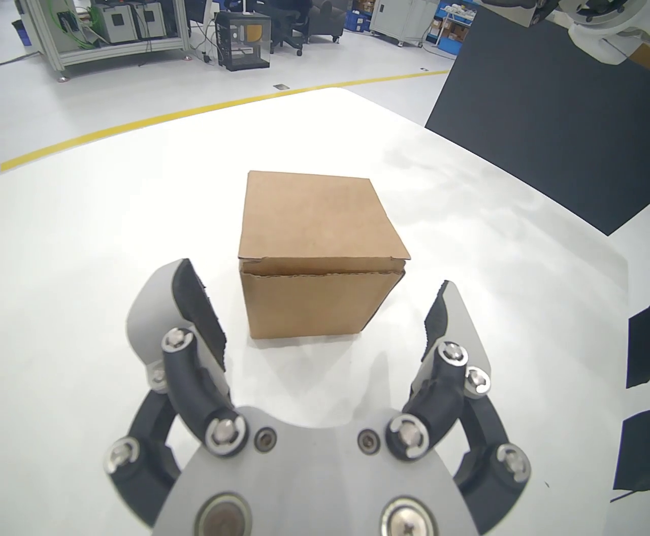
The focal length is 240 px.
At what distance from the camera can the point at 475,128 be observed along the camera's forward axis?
2.672 feet

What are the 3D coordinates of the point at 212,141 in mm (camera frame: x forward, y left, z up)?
(318, 140, 173)

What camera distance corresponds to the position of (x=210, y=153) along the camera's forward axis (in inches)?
11.92

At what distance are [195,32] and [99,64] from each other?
0.954 meters

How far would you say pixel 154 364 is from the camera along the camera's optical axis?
0.257 ft

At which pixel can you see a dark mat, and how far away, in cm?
[549, 127], 67.1 cm

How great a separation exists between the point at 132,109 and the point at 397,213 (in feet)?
7.151

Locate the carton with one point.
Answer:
[318, 258]

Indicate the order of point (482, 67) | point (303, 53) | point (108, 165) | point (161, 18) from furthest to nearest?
point (303, 53) → point (161, 18) → point (482, 67) → point (108, 165)

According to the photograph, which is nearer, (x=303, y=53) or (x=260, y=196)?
(x=260, y=196)

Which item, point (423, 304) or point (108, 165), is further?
point (108, 165)

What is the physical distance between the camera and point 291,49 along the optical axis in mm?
2968

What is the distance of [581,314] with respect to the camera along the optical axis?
0.761 feet

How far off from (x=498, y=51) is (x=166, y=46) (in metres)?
2.837

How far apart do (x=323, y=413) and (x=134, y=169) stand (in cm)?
32.0

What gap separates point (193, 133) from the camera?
324mm

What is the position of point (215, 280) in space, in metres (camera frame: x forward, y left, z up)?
(0.204, 0.085, -0.008)

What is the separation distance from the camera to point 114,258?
20.2cm

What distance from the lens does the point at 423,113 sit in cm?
233.0
